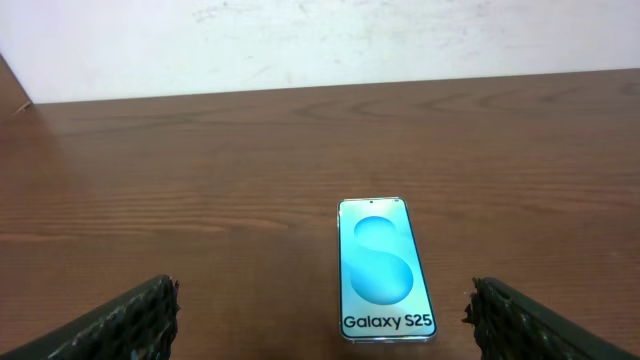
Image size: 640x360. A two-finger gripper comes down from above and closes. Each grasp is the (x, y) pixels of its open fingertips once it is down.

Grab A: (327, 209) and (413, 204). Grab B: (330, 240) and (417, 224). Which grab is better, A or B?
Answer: B

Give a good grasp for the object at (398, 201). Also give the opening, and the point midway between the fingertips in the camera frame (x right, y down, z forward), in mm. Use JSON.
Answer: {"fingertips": [[327, 260], [429, 257]], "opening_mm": 90, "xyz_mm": [49, 69, 288]}

